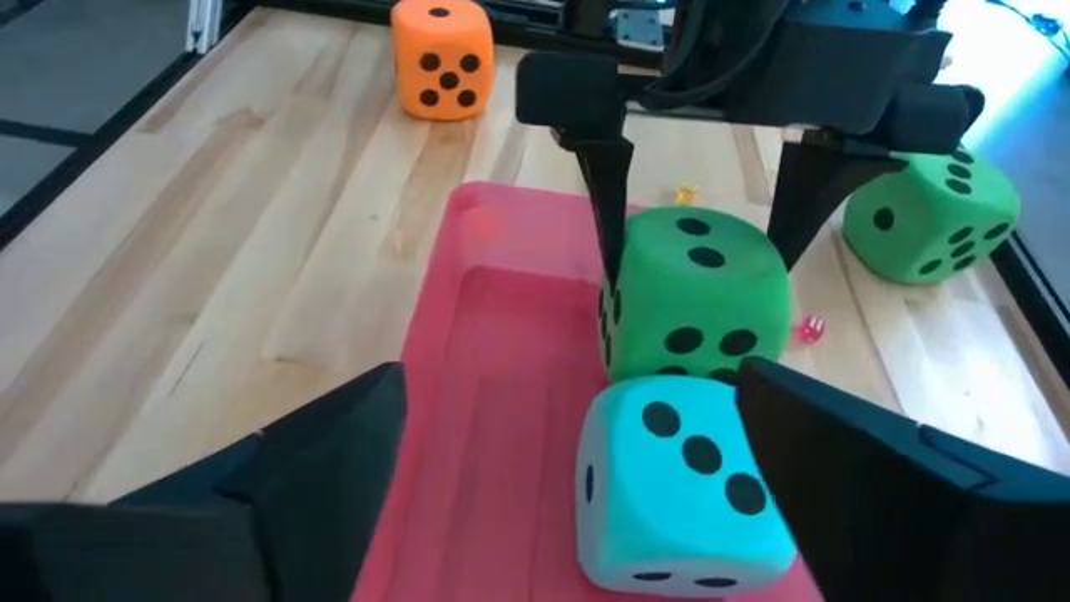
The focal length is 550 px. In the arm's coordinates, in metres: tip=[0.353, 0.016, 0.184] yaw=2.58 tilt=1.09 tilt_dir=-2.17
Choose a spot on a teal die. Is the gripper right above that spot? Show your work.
Teal die: pixel (681, 529)
Going straight down, the gripper lands: below the image
Error right in the image: about 0.054 m
Error up in the image: about 0.013 m
Image right, in the arm's axes = (cos(yaw), sin(yaw)) = (cos(2.58), sin(2.58)) = (-0.846, 0.533)
Image up, in the arm's axes = (-sin(yaw), cos(yaw)) = (-0.533, -0.846)
Move = error right * image right + error up * image up = 0.054 * (-0.846, 0.533) + 0.013 * (-0.533, -0.846) = (-0.053, 0.018) m
Target = tip + move = (0.353, 0.016) + (-0.053, 0.018) = (0.300, 0.034) m
Length of the move = sqrt((-0.053)^2 + 0.018^2) = 0.056 m
Lined up (within 0.02 m)? 0.056 >= 0.02, so no
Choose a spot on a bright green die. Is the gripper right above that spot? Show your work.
Bright green die: pixel (930, 218)
Going straight down, the gripper lands: below the image
Error right in the image: about 0.278 m
Error up in the image: about 0.235 m
Image right, in the arm's axes = (cos(yaw), sin(yaw)) = (cos(2.58), sin(2.58)) = (-0.846, 0.533)
Image up, in the arm's axes = (-sin(yaw), cos(yaw)) = (-0.533, -0.846)
Move = error right * image right + error up * image up = 0.278 * (-0.846, 0.533) + 0.235 * (-0.533, -0.846) = (-0.360, -0.051) m
Target = tip + move = (0.353, 0.016) + (-0.360, -0.051) = (-0.007, -0.035) m
Length of the move = sqrt((-0.360)^2 + (-0.051)^2) = 0.364 m
Lined up (within 0.02 m)? 0.364 >= 0.02, so no
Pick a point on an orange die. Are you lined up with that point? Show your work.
Orange die: pixel (443, 40)
Going straight down, the gripper lands: below the image
Error right in the image: about -0.076 m
Error up in the image: about 0.386 m
Image right, in the arm's axes = (cos(yaw), sin(yaw)) = (cos(2.58), sin(2.58)) = (-0.846, 0.533)
Image up, in the arm's axes = (-sin(yaw), cos(yaw)) = (-0.533, -0.846)
Move = error right * image right + error up * image up = -0.076 * (-0.846, 0.533) + 0.386 * (-0.533, -0.846) = (-0.141, -0.367) m
Target = tip + move = (0.353, 0.016) + (-0.141, -0.367) = (0.212, -0.351) m
Length of the move = sqrt((-0.141)^2 + (-0.367)^2) = 0.393 m
Lined up (within 0.02 m)? 0.393 >= 0.02, so no
